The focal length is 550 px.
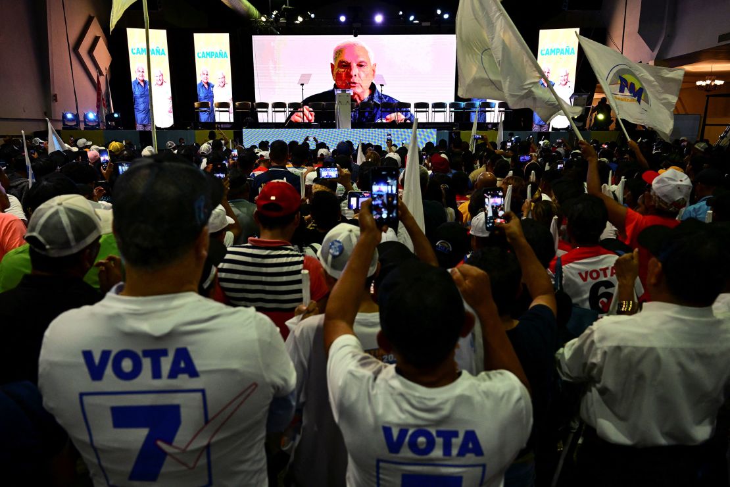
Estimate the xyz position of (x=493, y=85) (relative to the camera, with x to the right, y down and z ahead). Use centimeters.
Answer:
(109, -134, 466)

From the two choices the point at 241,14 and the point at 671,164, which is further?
the point at 241,14

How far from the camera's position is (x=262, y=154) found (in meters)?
7.34

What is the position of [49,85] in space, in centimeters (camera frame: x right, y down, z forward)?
(-967, -483, 1683)

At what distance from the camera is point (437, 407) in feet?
4.02

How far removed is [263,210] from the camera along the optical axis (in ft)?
8.50

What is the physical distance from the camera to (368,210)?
1.68 m

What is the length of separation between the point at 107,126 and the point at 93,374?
19.3 m

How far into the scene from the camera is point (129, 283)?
1.27 meters

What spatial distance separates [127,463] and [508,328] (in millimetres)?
1165

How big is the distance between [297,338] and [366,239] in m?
0.44

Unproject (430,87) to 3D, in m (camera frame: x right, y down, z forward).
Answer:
(2.30, -5.50, 19.31)

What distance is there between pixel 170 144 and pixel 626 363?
10856 millimetres

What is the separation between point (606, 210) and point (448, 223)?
32.9 inches

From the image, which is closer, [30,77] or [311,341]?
[311,341]

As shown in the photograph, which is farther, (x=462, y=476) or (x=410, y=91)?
(x=410, y=91)

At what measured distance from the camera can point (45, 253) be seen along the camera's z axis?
1775 millimetres

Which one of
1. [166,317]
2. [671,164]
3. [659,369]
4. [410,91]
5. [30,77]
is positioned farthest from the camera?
[410,91]

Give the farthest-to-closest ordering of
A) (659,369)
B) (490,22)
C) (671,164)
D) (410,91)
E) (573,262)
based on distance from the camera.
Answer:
(410,91) → (671,164) → (490,22) → (573,262) → (659,369)

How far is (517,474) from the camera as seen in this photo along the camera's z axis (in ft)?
5.81

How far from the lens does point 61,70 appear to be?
17.5 m

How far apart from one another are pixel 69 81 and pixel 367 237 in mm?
19815

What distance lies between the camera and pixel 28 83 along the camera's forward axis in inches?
632
